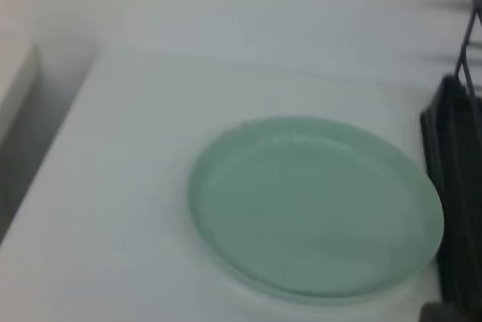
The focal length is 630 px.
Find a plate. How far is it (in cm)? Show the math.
Pixel: (313, 207)
Edge pixels: (189, 186), (442, 229)
Size in the image = sqrt((442 - 189)**2 + (229 - 186)**2) = 257 px
Real size ~ 19.1 cm
Distance = focal length * real size / size in the image = 630 * 19.1 / 257 = 46.8 cm
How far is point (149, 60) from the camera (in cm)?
62.7
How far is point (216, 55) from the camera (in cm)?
61.7
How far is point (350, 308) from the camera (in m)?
0.424
